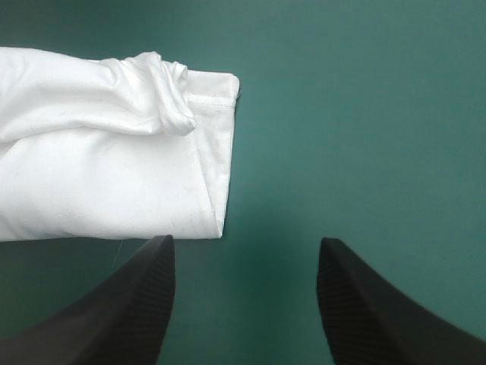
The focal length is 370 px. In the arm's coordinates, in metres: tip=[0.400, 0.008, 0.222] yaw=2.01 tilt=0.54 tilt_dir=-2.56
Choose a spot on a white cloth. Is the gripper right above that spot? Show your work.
White cloth: at (115, 146)
Spot straight below the gripper: (259, 246)
Error right in the image ≈ -0.106 m
Error up in the image ≈ 0.070 m
Image right, in the arm's axes = (cos(yaw), sin(yaw)) = (cos(2.01), sin(2.01)) = (-0.425, 0.905)
Image up, in the arm's axes = (-sin(yaw), cos(yaw)) = (-0.905, -0.425)
Move = error right × image right + error up × image up = -0.106 × (-0.425, 0.905) + 0.070 × (-0.905, -0.425) = (-0.018, -0.126) m
Target = tip + move = (0.400, 0.008) + (-0.018, -0.126) = (0.382, -0.118) m
Length of the move = √((-0.018)² + (-0.126)²) = 0.127 m
Lined up (within 0.02 m)? 0.127 ≥ 0.02, so no
